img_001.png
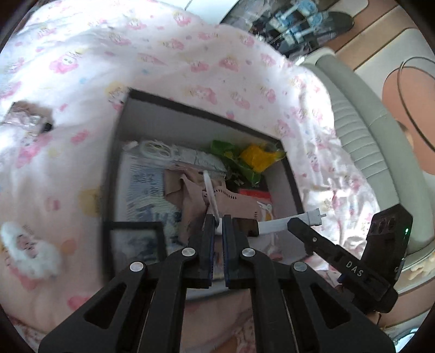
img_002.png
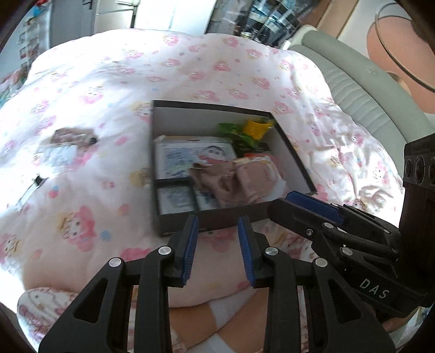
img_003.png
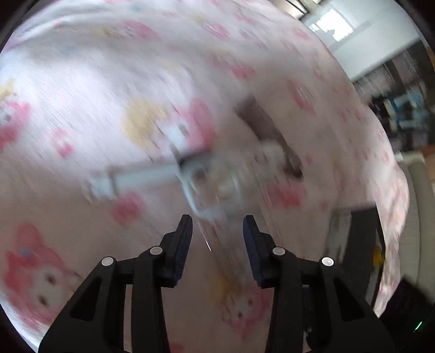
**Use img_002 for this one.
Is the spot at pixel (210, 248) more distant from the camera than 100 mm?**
yes

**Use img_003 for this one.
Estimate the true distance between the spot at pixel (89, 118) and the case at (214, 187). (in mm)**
138 mm

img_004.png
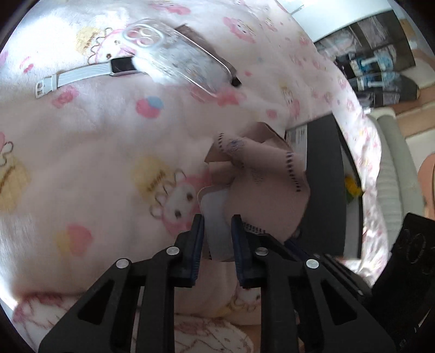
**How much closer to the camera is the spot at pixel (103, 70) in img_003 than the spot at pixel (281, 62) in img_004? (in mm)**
223 mm

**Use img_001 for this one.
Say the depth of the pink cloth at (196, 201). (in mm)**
213 mm

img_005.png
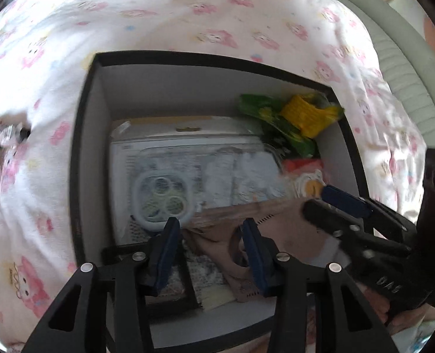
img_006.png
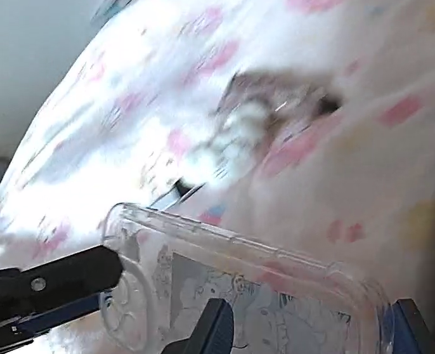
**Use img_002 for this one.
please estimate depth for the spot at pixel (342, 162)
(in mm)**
458 mm

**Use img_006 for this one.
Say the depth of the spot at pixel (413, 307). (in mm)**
98 mm

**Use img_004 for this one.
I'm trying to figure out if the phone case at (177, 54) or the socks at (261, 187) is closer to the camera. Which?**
the socks

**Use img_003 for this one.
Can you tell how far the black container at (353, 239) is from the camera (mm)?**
204 mm

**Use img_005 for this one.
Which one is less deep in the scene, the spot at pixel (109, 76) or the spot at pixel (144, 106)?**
the spot at pixel (109, 76)

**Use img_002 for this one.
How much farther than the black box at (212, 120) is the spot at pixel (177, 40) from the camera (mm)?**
252 mm

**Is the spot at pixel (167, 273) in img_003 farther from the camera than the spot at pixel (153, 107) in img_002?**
no

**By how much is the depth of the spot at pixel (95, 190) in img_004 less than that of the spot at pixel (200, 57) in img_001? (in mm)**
384 mm

